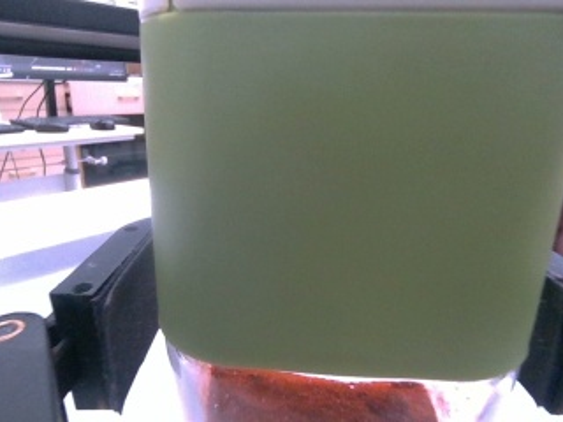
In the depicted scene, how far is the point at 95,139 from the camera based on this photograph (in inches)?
47.14

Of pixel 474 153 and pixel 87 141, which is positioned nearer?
pixel 474 153

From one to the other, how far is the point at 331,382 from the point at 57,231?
0.320 m

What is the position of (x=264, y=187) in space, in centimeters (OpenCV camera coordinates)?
(-0.2, -0.2, 3.9)

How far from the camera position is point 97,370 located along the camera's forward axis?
68 mm

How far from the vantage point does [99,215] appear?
344mm

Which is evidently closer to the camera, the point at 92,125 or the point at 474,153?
the point at 474,153

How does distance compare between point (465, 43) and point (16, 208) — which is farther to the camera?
point (16, 208)

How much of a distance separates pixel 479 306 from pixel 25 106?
243.2cm

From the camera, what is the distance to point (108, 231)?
0.308m

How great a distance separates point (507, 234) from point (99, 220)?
344 mm

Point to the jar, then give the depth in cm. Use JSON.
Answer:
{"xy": [359, 185], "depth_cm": 3.9}

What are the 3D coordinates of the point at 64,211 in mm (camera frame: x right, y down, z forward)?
(-201, 1, 349)

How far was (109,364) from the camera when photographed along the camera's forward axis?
6.8 cm

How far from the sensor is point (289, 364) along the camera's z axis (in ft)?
0.147

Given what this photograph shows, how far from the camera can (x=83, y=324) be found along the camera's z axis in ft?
0.213

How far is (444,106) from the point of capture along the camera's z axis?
0.036 meters

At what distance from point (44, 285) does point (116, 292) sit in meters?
0.190
